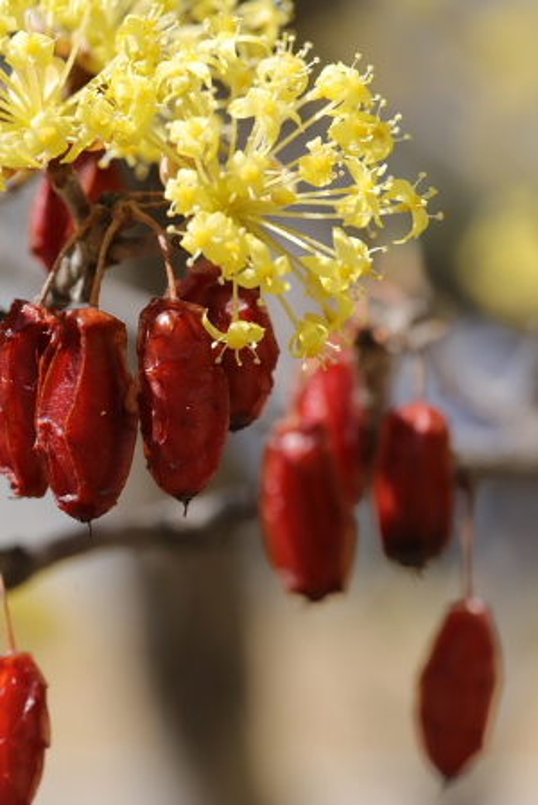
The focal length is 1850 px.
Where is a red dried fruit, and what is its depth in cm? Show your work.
Pixel: (86, 413)
Opposite edges: (86, 309), (86, 520)
Apparent size = 520 − 309 = 211 px
Physical size ≈ 1.4 cm
Depth = focal length × physical size / apparent size = 1850 × 1.4 / 211 = 12.3 cm
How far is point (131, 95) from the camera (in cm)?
12.2
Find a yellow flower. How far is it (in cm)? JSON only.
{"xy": [409, 205], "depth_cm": 13.0}
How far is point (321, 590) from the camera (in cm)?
18.0
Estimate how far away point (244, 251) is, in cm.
12.2
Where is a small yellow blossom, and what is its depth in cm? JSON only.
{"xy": [341, 264], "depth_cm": 12.5}
